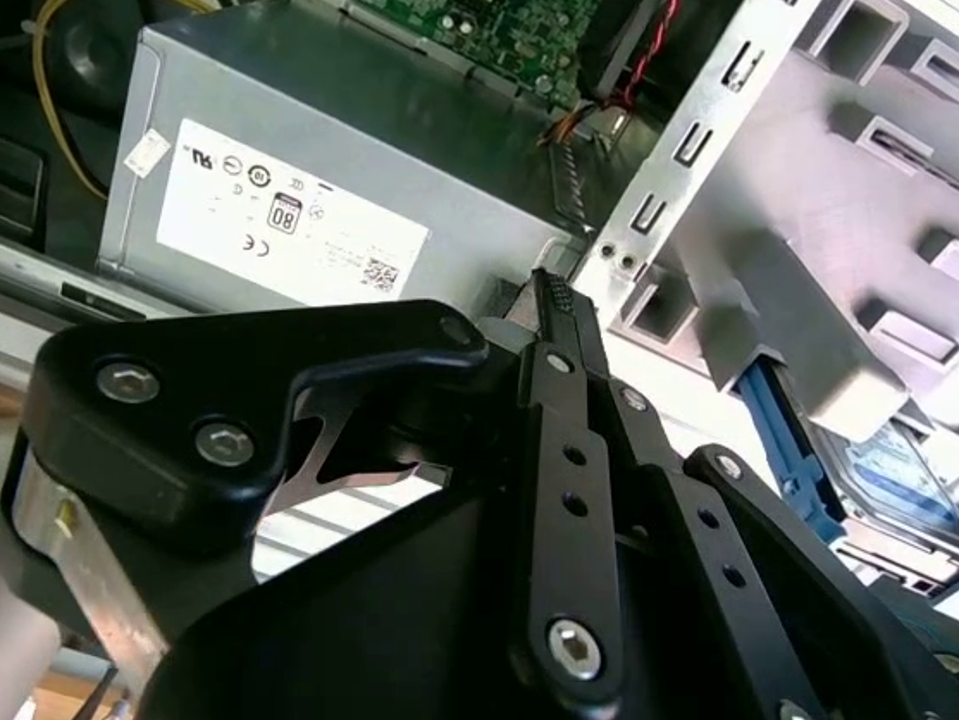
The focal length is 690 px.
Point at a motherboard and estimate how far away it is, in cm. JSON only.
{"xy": [513, 12], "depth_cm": 30.3}
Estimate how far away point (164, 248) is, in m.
0.217
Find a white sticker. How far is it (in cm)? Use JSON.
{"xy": [241, 211], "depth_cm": 21.0}
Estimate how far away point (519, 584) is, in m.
0.070
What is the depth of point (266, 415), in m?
0.082
